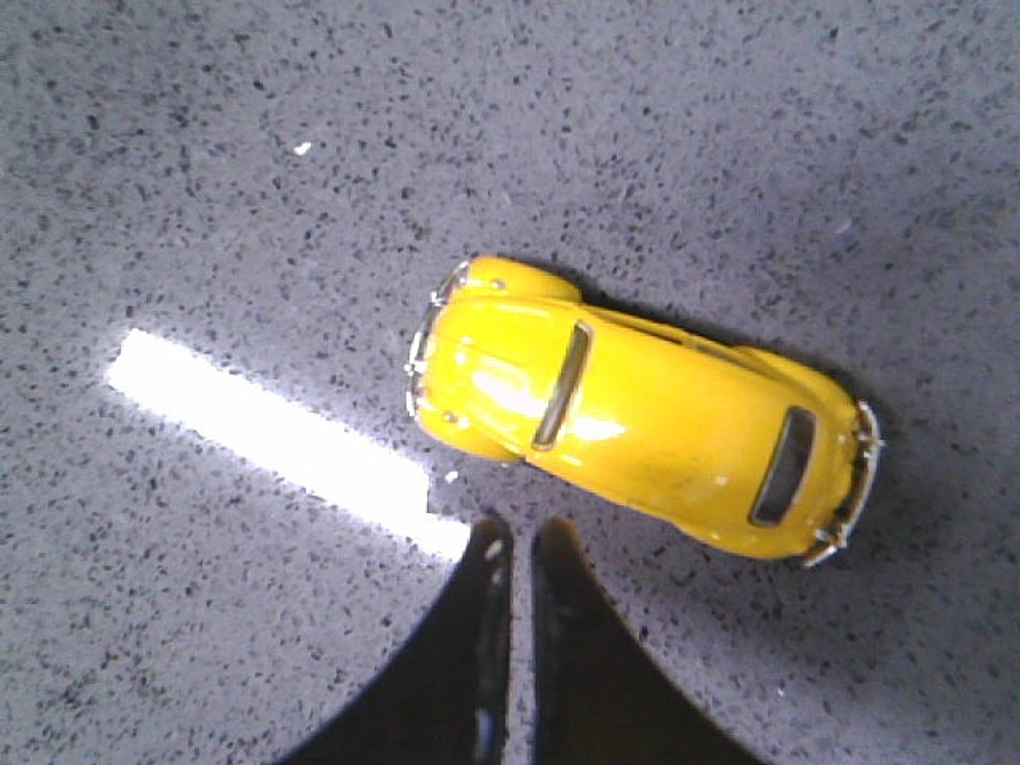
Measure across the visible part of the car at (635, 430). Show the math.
Real size: about 4.2 cm
Edges: (609, 499), (675, 327)
Size in pixels = sqrt((675 - 609)^2 + (499 - 327)^2) = 184 px
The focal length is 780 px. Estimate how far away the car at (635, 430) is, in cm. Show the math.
Depth = focal length * real size / size in pixels = 780 * 4.2 / 184 = 17.8 cm
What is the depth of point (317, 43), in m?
0.218
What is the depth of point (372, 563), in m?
0.212
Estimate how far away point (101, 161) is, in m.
0.224
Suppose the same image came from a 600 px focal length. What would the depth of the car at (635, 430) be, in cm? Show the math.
Depth = focal length * real size / size in pixels = 600 * 4.2 / 184 = 13.7 cm
